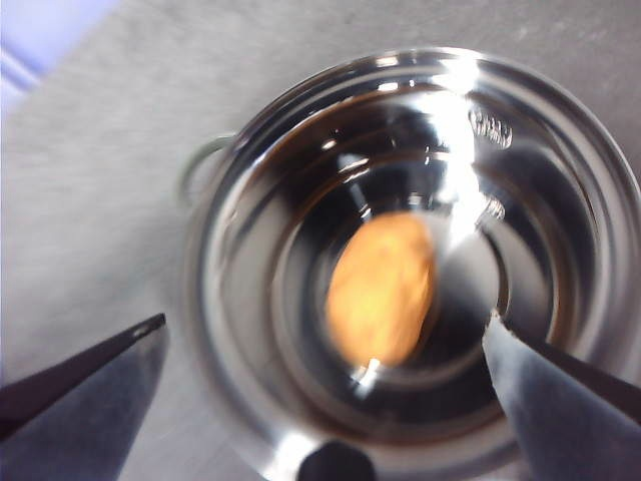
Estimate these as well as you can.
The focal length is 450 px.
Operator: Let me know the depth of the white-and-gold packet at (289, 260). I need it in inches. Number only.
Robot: Not visible
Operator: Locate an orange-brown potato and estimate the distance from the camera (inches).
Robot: (381, 291), 10.0 inches
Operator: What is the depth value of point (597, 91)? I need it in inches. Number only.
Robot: 14.6
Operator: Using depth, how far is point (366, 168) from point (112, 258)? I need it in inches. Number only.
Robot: 11.0
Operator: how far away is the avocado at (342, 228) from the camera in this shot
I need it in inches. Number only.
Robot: Not in the image
